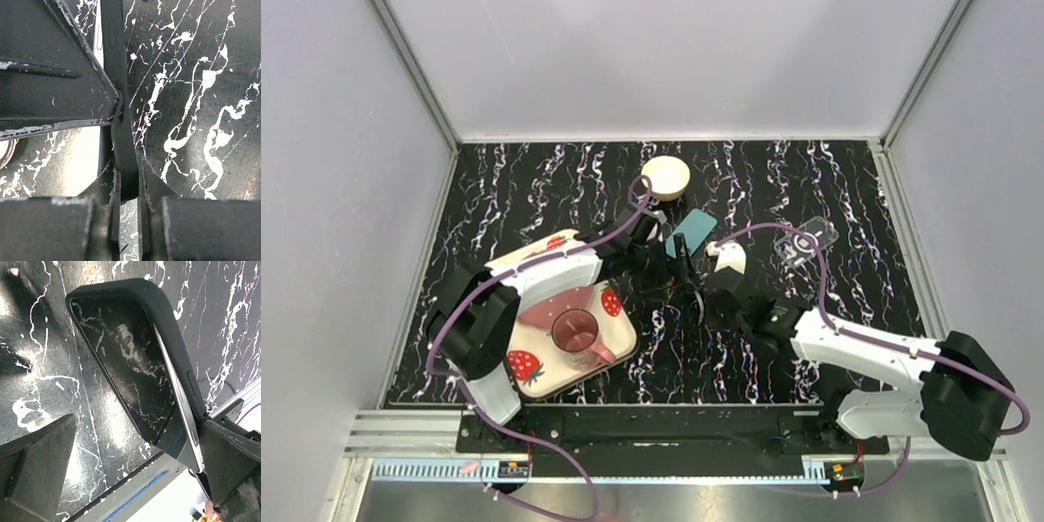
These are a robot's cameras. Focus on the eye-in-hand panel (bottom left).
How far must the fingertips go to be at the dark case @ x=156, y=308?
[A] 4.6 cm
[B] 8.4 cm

[B]

